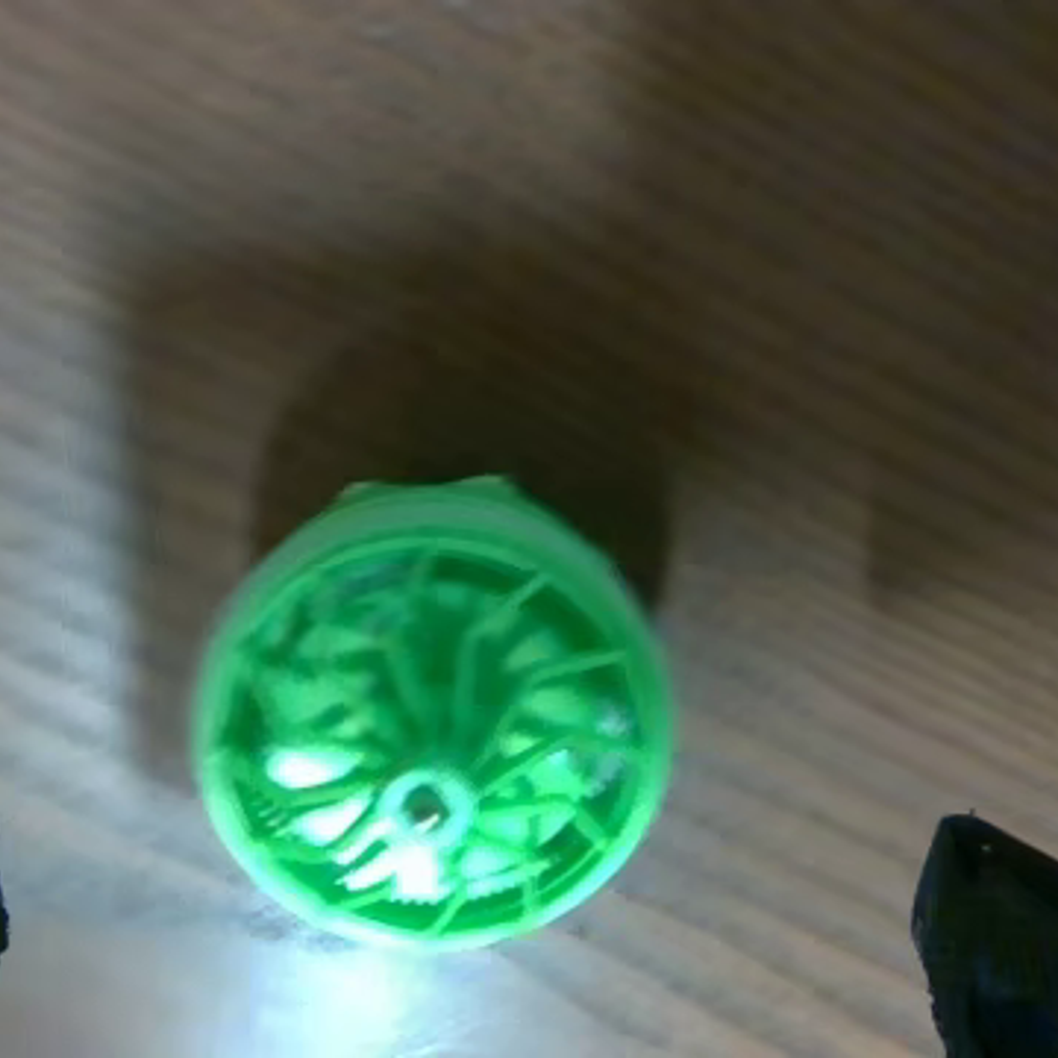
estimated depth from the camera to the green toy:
10cm
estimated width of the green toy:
5cm
